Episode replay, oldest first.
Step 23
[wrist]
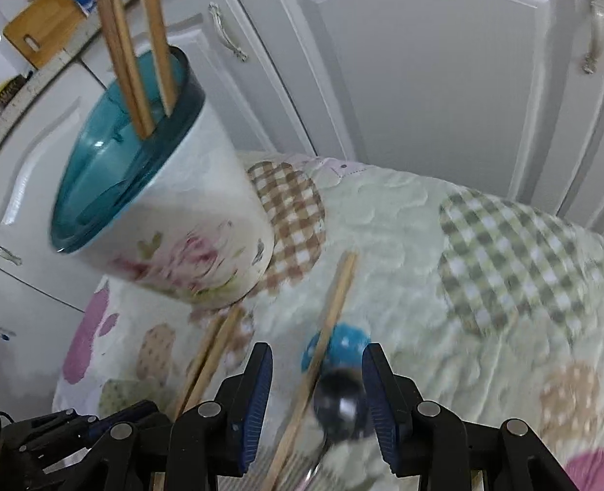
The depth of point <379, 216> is 0.19 m.
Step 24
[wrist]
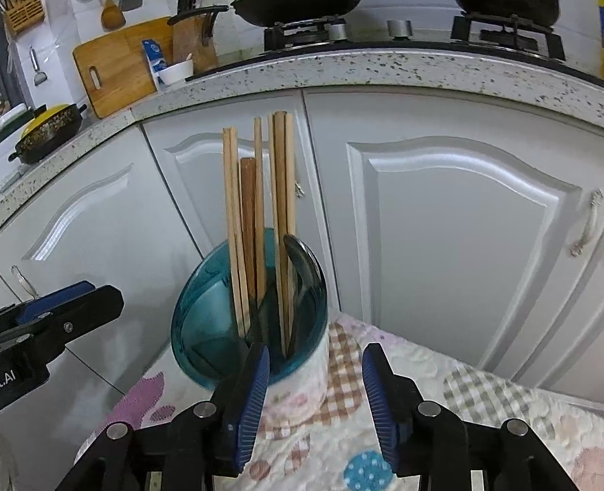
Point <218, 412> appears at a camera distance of 0.07 m.
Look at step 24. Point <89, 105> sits 0.76 m from the camera.
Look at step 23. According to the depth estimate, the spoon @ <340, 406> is 0.12 m from the camera.
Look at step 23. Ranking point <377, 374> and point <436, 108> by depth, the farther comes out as point <436, 108>.
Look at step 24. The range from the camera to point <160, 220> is 0.73 m.
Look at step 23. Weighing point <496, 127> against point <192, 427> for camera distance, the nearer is point <192, 427>.
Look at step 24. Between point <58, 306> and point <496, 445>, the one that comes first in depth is point <496, 445>.
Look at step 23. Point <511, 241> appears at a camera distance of 0.15 m.
